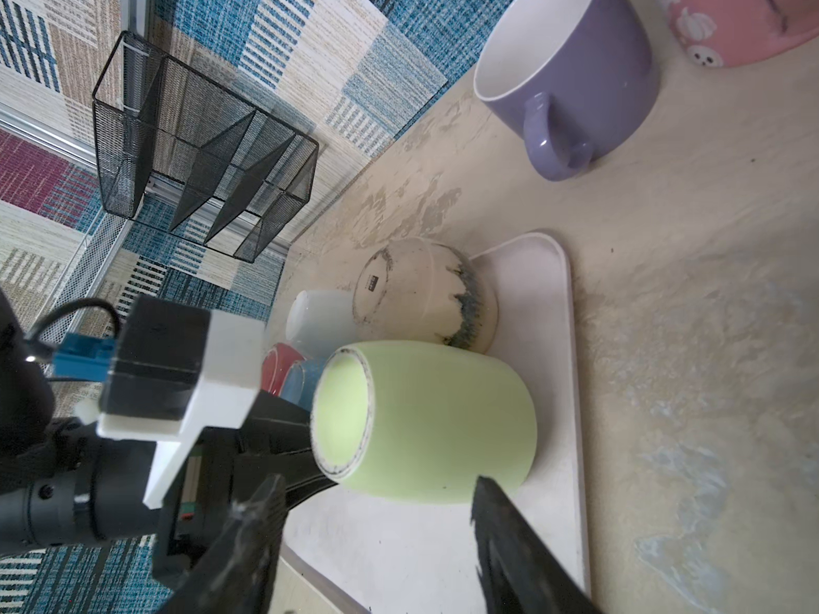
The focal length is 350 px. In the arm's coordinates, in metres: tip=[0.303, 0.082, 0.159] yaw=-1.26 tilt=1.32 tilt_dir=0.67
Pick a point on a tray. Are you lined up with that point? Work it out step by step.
Tray: pixel (393, 552)
Going straight down, the gripper lands at: (641, 543)
Gap right in the image ≈ -0.182 m
Gap up in the image ≈ 0.008 m (measured in the arm's xy plane; from this camera angle, the point appears below the landing spot)
Image right, in the arm's axes = (cos(yaw), sin(yaw)) = (cos(-1.26), sin(-1.26)) = (0.306, -0.952)
Image up, in the arm's axes = (-sin(yaw), cos(yaw)) = (0.952, 0.306)
Move = gap right · image right + gap up · image up = -0.182 · (0.306, -0.952) + 0.008 · (0.952, 0.306) = (-0.048, 0.176) m
New position = tip + move = (0.303, 0.082) + (-0.048, 0.176) = (0.255, 0.258) m
Distance to move = √((-0.048)² + 0.176²) = 0.182 m
Lined up (within 0.02 m)? 0.182 ≥ 0.02, so no
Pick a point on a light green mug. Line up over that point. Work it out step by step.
Light green mug: pixel (421, 411)
Going straight down, the gripper lands at: (641, 543)
Gap right in the image ≈ -0.034 m
Gap up in the image ≈ 0.045 m
Image right, in the arm's axes = (cos(yaw), sin(yaw)) = (cos(-1.26), sin(-1.26)) = (0.306, -0.952)
Image up, in the arm's axes = (-sin(yaw), cos(yaw)) = (0.952, 0.306)
Move = gap right · image right + gap up · image up = -0.034 · (0.306, -0.952) + 0.045 · (0.952, 0.306) = (0.032, 0.046) m
New position = tip + move = (0.303, 0.082) + (0.032, 0.046) = (0.335, 0.128) m
Distance to move = √(0.032² + 0.046²) = 0.056 m
Lined up to begin with (within 0.02 m)? 0.056 ≥ 0.02, so no
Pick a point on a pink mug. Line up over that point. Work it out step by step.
Pink mug: pixel (733, 27)
Going straight down, the gripper lands at: (641, 543)
Gap right in the image ≈ 0.141 m
Gap up in the image ≈ 0.186 m
Image right, in the arm's axes = (cos(yaw), sin(yaw)) = (cos(-1.26), sin(-1.26)) = (0.306, -0.952)
Image up, in the arm's axes = (-sin(yaw), cos(yaw)) = (0.952, 0.306)
Move = gap right · image right + gap up · image up = 0.141 · (0.306, -0.952) + 0.186 · (0.952, 0.306) = (0.220, -0.077) m
New position = tip + move = (0.303, 0.082) + (0.220, -0.077) = (0.523, 0.005) m
Distance to move = √(0.220² + (-0.077)²) = 0.233 m
Lined up to begin with (within 0.02 m)? 0.233 ≥ 0.02, so no
